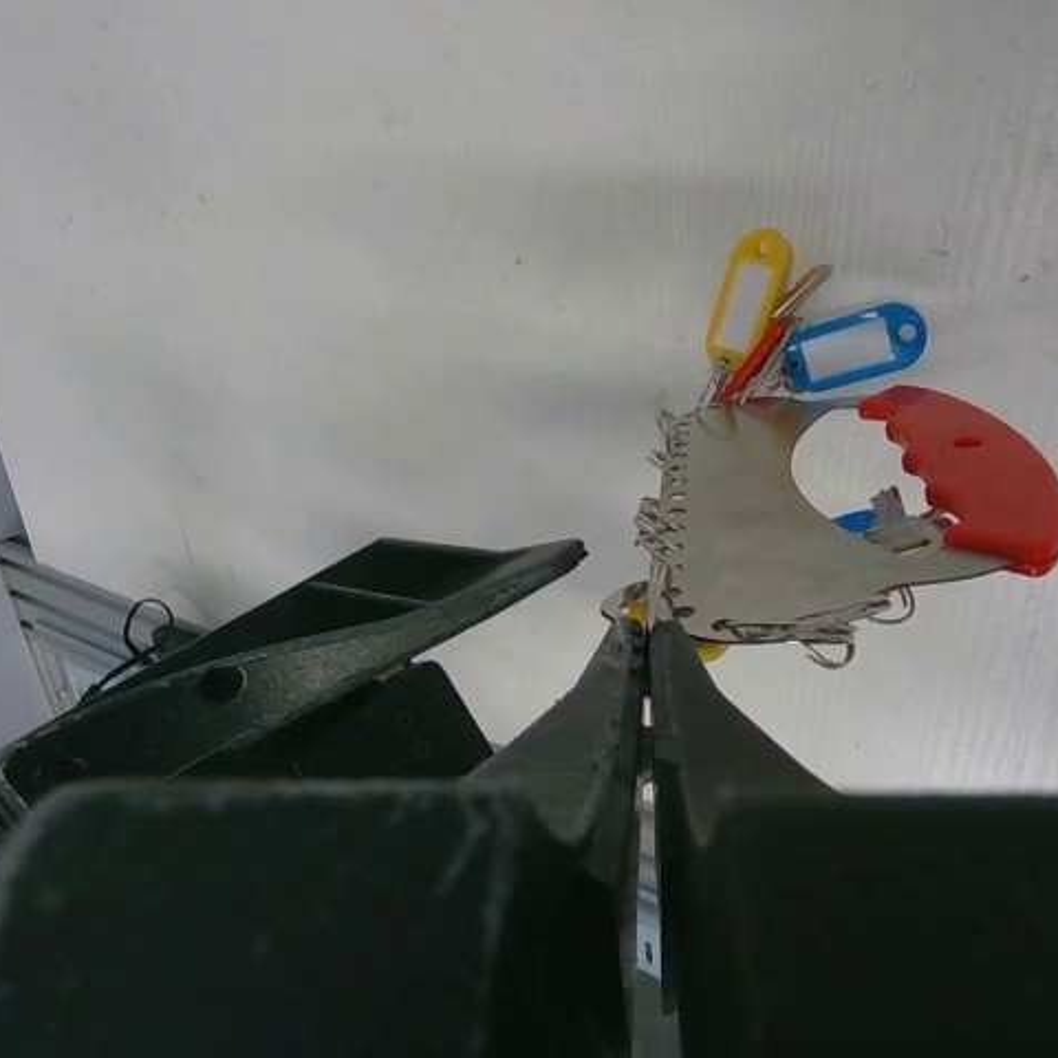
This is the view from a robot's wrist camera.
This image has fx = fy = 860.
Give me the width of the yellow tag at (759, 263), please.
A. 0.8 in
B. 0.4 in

A

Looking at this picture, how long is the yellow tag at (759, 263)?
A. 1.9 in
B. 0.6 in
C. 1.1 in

A

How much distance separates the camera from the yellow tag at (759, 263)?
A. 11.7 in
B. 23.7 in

A

